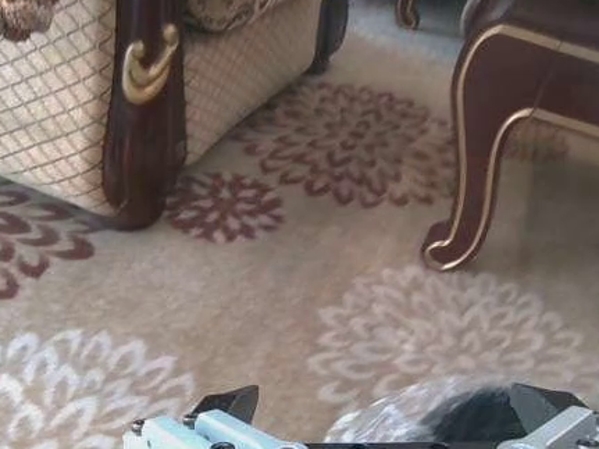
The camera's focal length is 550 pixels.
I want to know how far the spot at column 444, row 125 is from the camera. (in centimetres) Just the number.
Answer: 136.7
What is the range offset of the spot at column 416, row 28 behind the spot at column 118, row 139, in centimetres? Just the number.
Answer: 118.7
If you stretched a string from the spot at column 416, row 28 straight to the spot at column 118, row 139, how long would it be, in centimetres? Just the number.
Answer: 147.6
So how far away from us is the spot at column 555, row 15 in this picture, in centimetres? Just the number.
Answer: 65.2
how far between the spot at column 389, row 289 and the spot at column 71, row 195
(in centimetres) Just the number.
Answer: 49.2
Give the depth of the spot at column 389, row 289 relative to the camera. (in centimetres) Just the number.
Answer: 87.0
